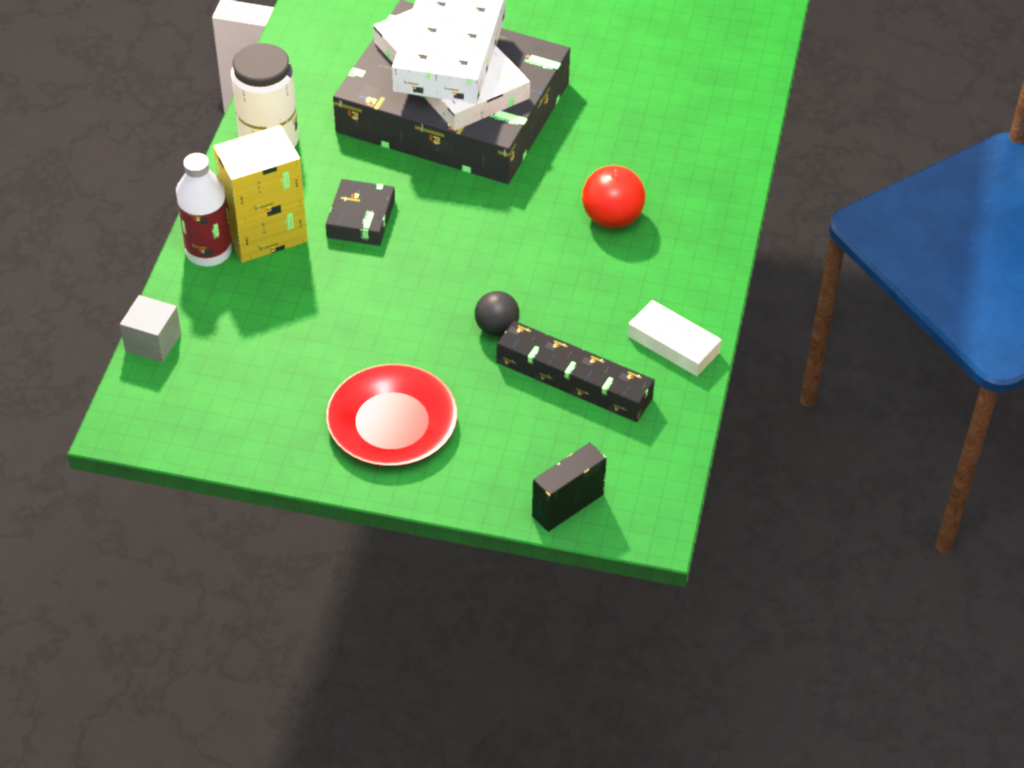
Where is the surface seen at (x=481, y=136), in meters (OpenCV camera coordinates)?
(-0.040, -0.327, 2.777)

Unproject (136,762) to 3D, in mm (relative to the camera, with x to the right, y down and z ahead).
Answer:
(-591, 596, 3310)

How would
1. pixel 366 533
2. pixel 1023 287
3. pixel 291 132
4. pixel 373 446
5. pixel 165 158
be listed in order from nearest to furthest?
pixel 373 446
pixel 291 132
pixel 1023 287
pixel 366 533
pixel 165 158

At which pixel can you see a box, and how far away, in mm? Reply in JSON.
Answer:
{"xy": [568, 486], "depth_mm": 2410}

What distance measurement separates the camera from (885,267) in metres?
3.383

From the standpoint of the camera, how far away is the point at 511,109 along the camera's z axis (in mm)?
2811

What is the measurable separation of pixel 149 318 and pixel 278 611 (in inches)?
40.19

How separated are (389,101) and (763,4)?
1.993 feet

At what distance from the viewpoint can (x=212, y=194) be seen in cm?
263.0

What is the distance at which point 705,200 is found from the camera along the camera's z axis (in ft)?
9.187

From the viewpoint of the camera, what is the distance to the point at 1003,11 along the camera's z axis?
4.499 metres

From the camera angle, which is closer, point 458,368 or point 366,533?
point 458,368

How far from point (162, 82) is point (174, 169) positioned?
259mm

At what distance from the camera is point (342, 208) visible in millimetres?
2745

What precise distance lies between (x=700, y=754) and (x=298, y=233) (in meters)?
1.145

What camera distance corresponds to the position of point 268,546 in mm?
3580

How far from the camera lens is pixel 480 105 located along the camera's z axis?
277.7 centimetres
